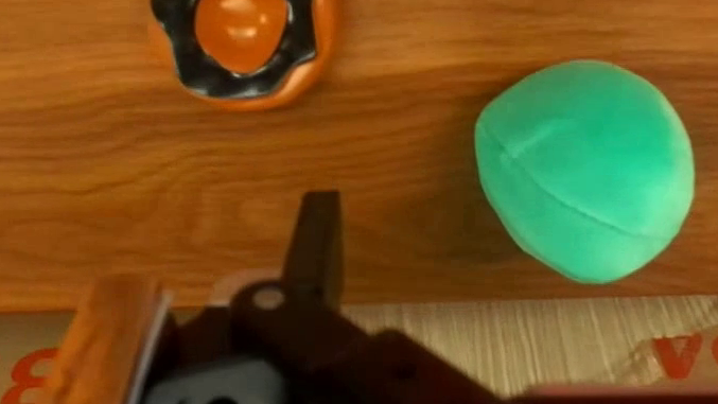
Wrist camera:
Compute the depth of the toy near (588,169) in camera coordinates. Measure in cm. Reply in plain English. Looking through the camera, the toy near (588,169) is about 21.5 cm away.
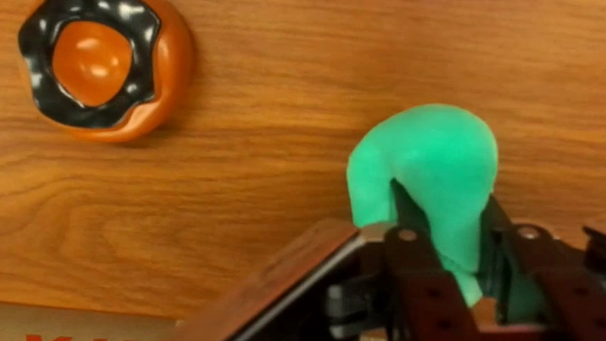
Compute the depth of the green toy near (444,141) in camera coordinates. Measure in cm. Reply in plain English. Looking through the camera, the green toy near (444,141) is about 15.8 cm away.
